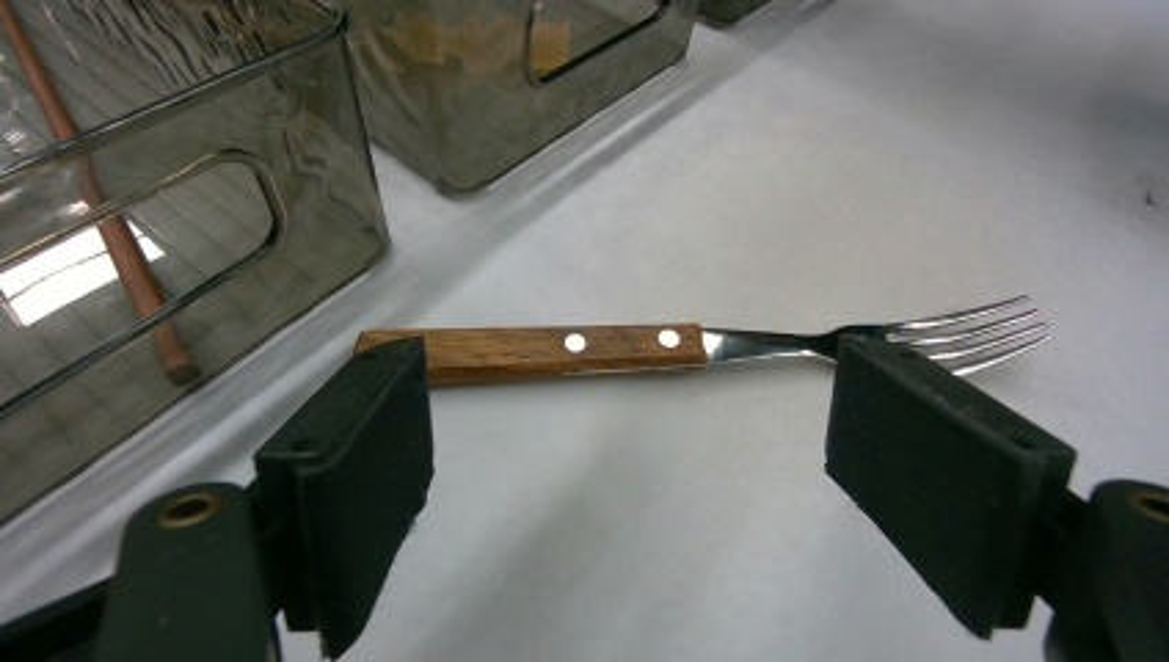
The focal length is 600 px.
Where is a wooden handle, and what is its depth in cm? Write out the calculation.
Pixel: (472, 354)
Edge pixels: (530, 329), (531, 379)
Span in pixels = sqrt((531 - 530)**2 + (379 - 329)**2) = 50 px
Real span ~ 1.4 cm
Distance from the camera = focal length * real span / span in pixels = 600 * 1.4 / 50 = 16.8 cm
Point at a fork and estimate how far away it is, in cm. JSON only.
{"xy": [980, 337], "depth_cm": 19.1}
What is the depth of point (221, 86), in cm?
12.0
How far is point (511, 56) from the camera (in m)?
0.19
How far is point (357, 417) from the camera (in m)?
0.07
